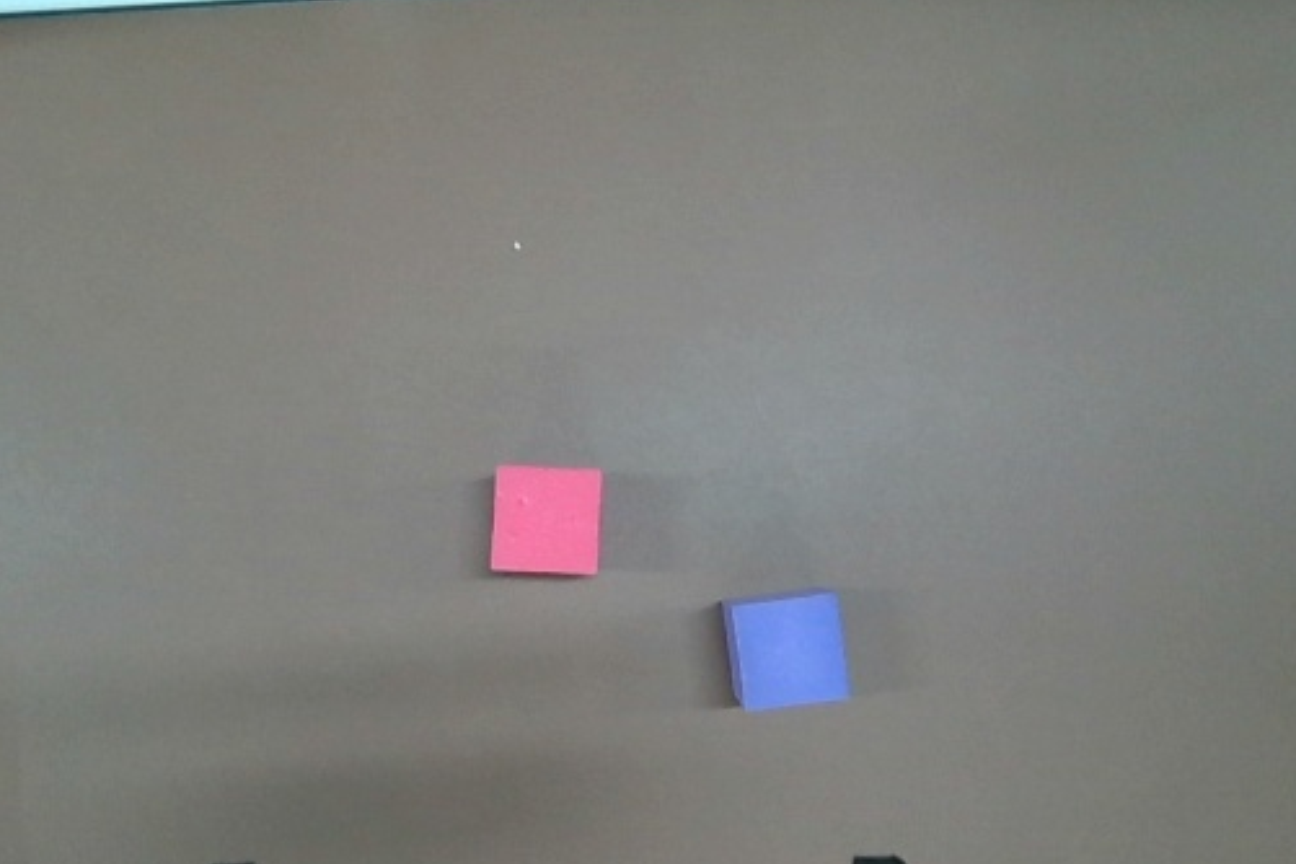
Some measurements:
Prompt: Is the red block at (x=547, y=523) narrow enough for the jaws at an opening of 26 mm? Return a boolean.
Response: False

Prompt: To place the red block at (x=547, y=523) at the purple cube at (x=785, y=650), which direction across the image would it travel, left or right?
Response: Right

